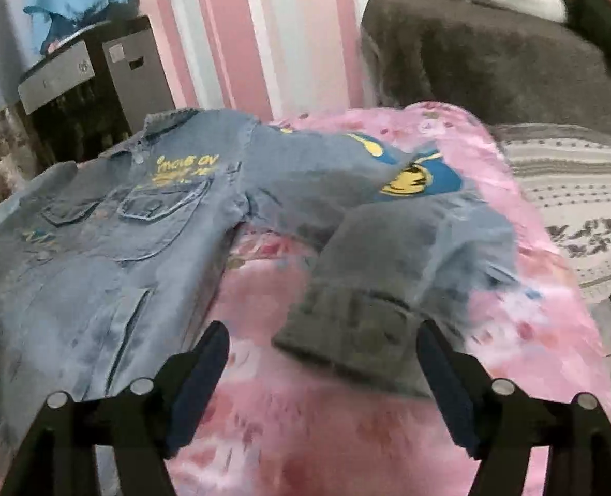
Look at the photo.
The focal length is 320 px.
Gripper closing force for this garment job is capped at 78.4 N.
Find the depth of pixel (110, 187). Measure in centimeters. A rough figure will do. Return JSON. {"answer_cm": 36}
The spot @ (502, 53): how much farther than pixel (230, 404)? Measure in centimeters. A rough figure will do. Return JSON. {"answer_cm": 18}
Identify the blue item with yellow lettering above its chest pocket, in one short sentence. It is a denim jacket or shirt.
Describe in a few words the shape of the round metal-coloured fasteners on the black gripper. Small round discs
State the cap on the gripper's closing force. 78.4 N
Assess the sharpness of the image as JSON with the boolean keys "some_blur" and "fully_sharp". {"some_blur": true, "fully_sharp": false}
